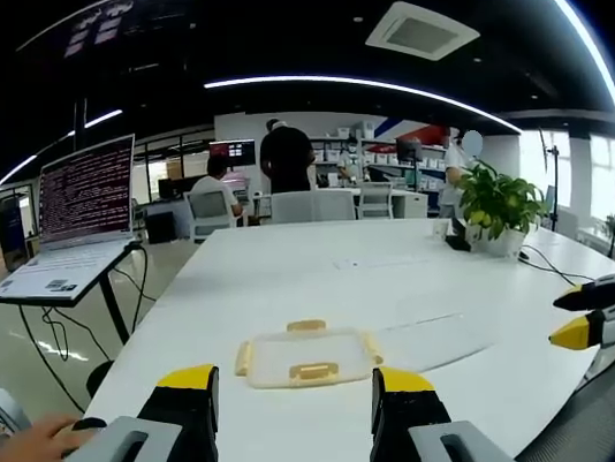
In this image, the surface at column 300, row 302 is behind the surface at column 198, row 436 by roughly 0.42 m.
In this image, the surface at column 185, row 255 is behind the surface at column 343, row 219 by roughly 2.00 m.
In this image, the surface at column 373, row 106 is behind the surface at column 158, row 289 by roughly 3.26 m.
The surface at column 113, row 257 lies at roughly 0.35 m from the camera.
